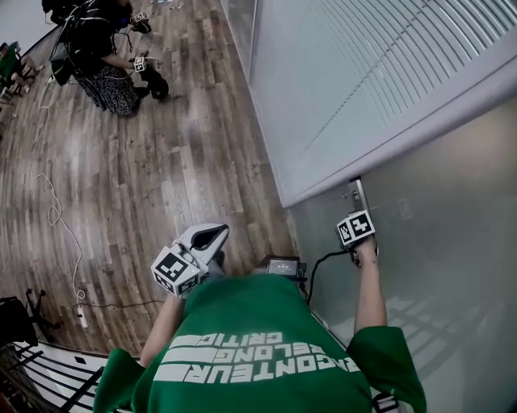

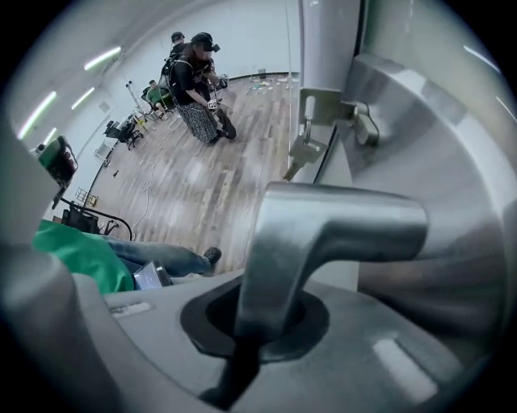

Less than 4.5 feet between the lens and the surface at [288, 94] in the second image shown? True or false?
false
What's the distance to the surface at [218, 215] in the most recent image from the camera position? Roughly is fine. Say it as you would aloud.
four feet
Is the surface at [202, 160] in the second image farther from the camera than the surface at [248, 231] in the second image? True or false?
true
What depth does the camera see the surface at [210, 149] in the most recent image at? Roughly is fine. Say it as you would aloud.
five feet
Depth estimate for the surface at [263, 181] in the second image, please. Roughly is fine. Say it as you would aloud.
four feet
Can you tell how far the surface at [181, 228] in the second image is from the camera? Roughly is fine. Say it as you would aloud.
four feet
